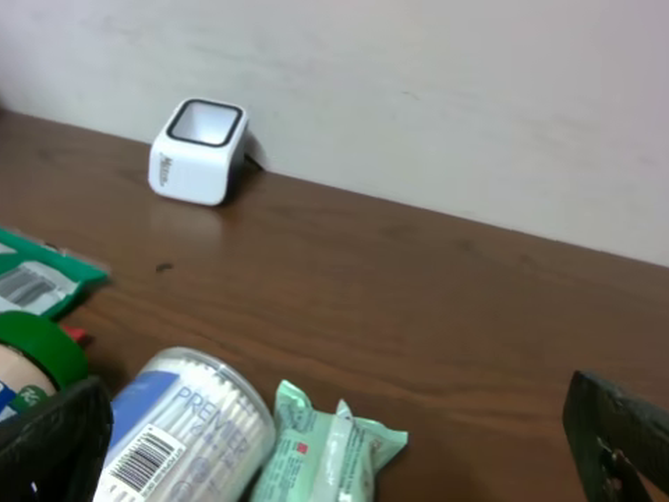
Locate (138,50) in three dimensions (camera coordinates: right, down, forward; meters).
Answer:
(-0.256, -0.261, 0.582)

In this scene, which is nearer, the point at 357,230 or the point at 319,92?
the point at 357,230

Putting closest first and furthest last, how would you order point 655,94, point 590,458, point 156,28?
point 590,458, point 655,94, point 156,28

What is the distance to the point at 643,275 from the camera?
57.2 cm

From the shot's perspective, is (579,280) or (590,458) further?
(579,280)

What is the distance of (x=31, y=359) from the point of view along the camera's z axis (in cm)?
22.2

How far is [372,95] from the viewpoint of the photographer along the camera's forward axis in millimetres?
563

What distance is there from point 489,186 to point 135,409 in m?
0.518

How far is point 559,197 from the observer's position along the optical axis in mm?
586

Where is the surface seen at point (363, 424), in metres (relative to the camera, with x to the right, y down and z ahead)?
(0.017, 0.106, 0.275)

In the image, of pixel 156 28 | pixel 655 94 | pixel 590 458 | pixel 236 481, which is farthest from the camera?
pixel 156 28

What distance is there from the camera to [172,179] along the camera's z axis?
0.497 meters

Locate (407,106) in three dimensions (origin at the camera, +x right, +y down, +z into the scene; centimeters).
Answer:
(9.1, -18.0, 56.3)

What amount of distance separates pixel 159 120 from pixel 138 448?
543 millimetres

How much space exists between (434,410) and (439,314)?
117mm

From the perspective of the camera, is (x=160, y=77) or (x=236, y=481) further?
(x=160, y=77)

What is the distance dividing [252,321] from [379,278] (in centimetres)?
14.4

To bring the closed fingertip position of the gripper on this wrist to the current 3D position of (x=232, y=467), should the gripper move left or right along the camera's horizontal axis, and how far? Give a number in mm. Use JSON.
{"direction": "left", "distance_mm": 44}

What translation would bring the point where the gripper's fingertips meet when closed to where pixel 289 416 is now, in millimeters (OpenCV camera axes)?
(-24, 59, 161)

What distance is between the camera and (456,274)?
1.603ft

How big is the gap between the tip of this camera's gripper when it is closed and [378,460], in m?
0.185

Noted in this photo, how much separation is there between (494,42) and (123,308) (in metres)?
0.476

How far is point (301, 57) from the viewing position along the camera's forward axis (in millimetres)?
555

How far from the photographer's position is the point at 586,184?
1.883 feet

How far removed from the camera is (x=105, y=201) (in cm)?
48.3

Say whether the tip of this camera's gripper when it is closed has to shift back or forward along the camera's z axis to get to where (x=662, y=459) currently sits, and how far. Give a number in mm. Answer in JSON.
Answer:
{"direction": "back", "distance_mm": 26}

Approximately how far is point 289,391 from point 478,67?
1.432 feet
